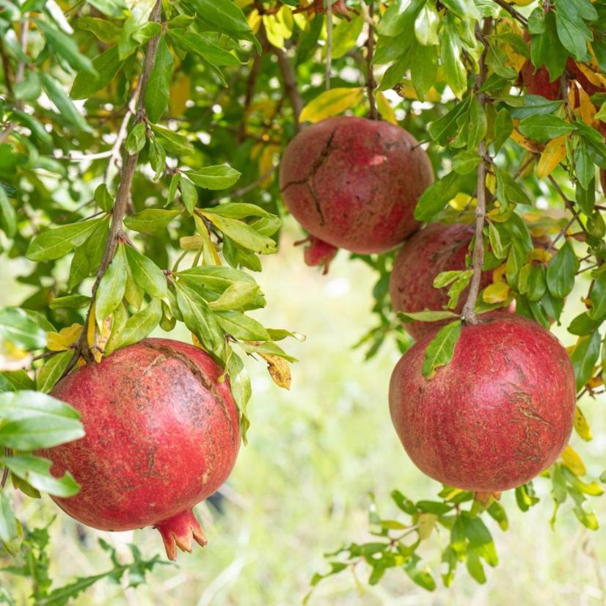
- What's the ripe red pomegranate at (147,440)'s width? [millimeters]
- It measures about 88 mm.
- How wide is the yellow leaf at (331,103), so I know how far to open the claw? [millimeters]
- My estimate is 16 mm.
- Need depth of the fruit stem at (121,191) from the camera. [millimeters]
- Roughly 670 mm from the viewpoint.
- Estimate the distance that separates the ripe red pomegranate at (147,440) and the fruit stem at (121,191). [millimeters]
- Somewhere around 114 mm.
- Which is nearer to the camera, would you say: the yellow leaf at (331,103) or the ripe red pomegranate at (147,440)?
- The nearer one is the ripe red pomegranate.
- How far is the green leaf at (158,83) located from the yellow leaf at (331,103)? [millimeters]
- Looks like 253 mm.
